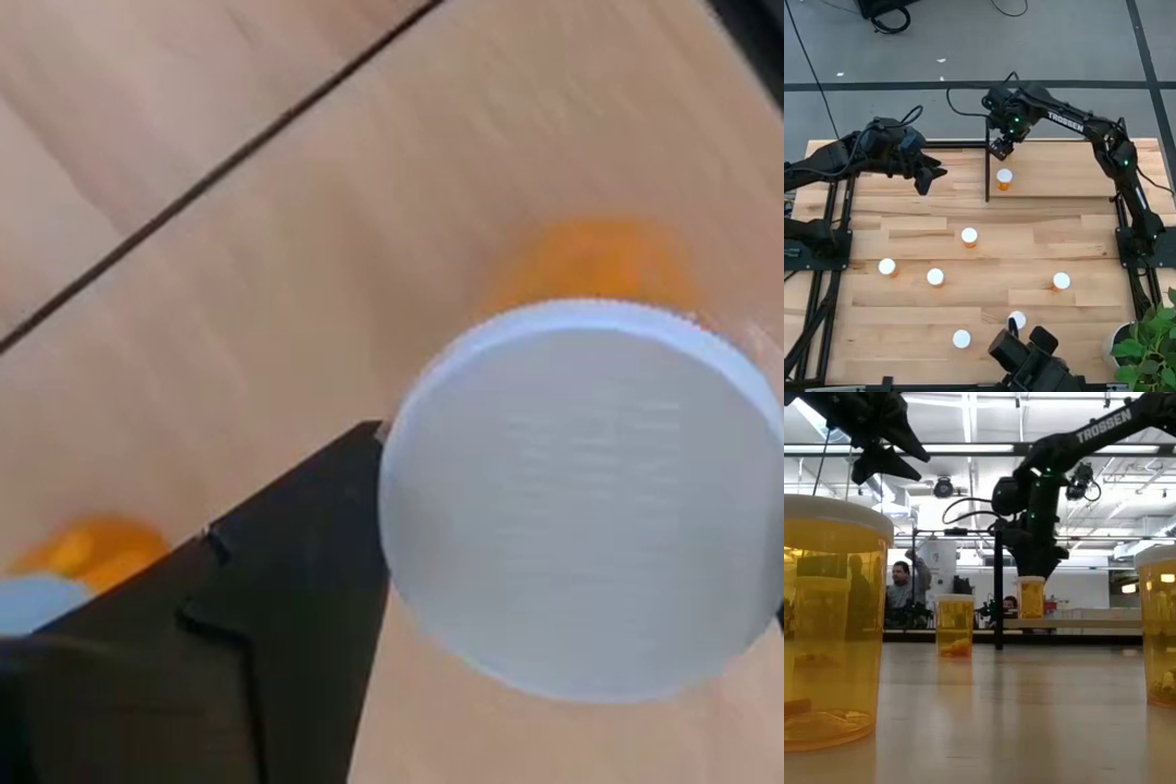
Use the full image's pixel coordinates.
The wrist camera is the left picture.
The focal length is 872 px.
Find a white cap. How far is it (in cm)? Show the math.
Position in the image: (585, 529)
Opposite edges: (471, 329), (715, 675)
Apparent span = sqrt((715 - 471)^2 + (675 - 329)^2) = 423 px
Real span ≈ 4.6 cm
Distance from the camera = focal length * real span / apparent span = 872 * 4.6 / 423 = 9.5 cm
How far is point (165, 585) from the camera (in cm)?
6.5
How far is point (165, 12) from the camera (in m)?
0.202
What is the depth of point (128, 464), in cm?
17.3
